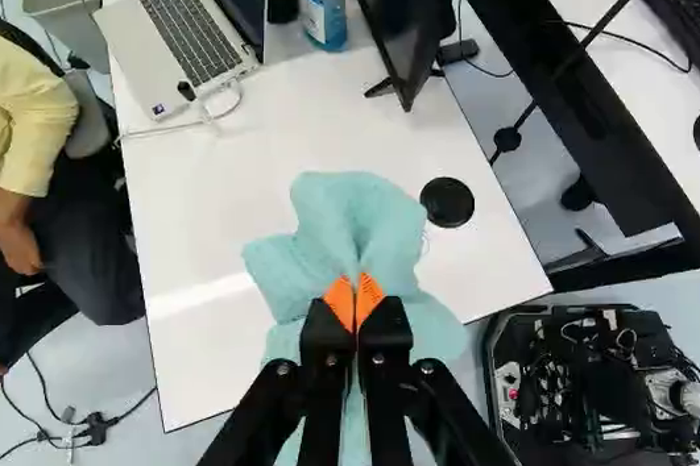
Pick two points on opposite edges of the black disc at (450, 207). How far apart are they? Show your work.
Real size ≈ 8.8 cm
Endpoints: (436, 178), (460, 225)
Size in pixels = √((460 − 436)² + (225 − 178)²) = 53 px
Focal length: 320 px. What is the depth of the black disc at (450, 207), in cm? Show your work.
Depth = focal length × real size ÷ size in pixels = 320 × 8.8 ÷ 53 = 53.1 cm
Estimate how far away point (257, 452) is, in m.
0.10
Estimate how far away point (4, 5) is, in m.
1.70
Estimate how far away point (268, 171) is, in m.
0.54
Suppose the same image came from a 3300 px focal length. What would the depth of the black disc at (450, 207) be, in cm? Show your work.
Depth = focal length × real size ÷ size in pixels = 3300 × 8.8 ÷ 53 = 547.9 cm
